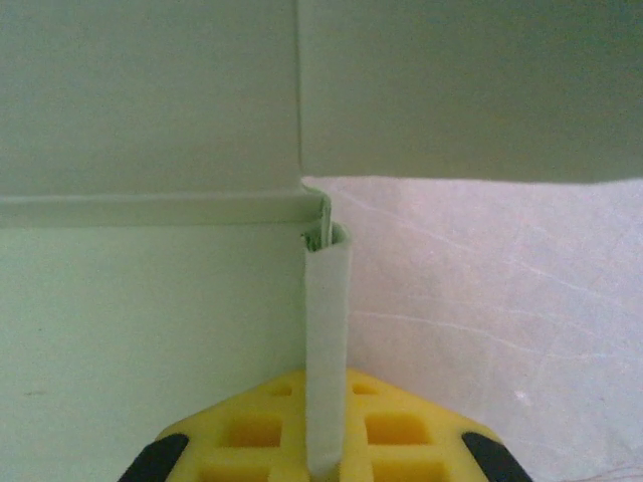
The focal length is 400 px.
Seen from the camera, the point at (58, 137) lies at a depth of 9.1 centimeters.
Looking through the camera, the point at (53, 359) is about 9.7 centimeters away.
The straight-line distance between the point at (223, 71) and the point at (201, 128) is 1.3 centimeters.
